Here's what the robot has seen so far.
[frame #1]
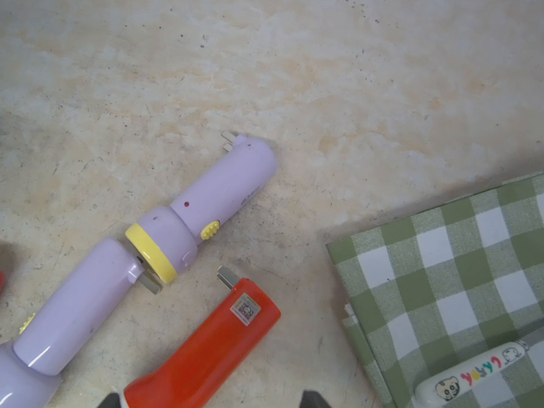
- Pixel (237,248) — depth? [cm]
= 21.7
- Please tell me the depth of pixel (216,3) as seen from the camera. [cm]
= 29.6
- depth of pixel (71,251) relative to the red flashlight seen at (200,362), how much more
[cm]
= 3.2
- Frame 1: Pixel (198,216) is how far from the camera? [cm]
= 18.4
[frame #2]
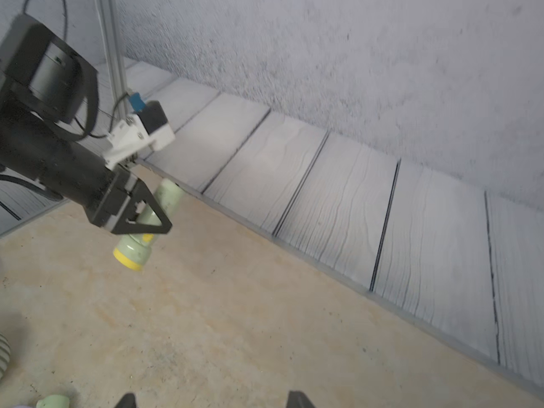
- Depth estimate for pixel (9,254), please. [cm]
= 46.6
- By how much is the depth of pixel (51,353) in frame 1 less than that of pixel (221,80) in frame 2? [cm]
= 47.7
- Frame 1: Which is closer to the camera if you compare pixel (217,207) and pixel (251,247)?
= pixel (217,207)
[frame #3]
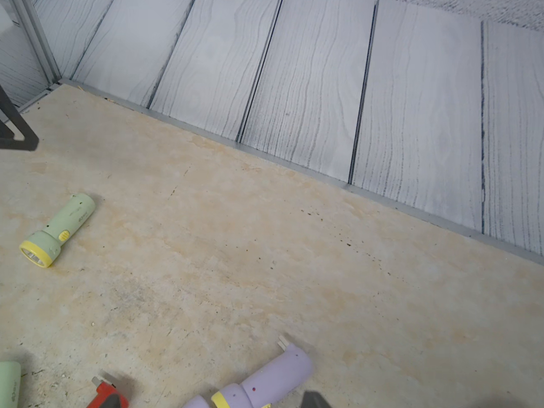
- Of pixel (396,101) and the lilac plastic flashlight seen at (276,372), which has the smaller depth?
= lilac plastic flashlight seen at (276,372)
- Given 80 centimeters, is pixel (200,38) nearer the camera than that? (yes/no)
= Yes.
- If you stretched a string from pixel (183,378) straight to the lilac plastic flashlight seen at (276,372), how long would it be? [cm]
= 11.2
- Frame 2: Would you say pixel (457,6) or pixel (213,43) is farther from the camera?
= pixel (213,43)
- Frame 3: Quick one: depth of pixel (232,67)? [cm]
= 51.8
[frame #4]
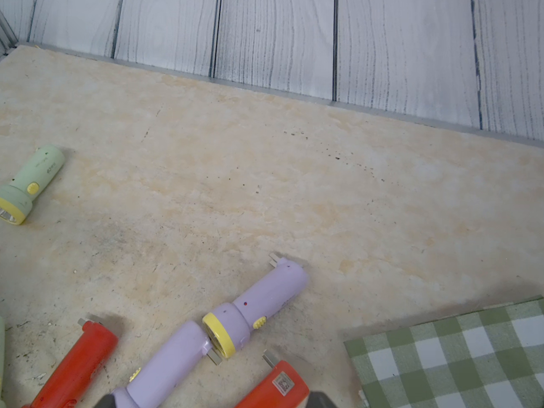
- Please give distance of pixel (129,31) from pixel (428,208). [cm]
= 57.5
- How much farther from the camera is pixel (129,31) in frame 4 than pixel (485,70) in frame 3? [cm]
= 9.6
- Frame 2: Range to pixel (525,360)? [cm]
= 51.0
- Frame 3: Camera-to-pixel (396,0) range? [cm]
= 42.6
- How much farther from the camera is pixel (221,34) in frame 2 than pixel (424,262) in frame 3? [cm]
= 9.3
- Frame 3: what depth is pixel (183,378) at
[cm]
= 30.8
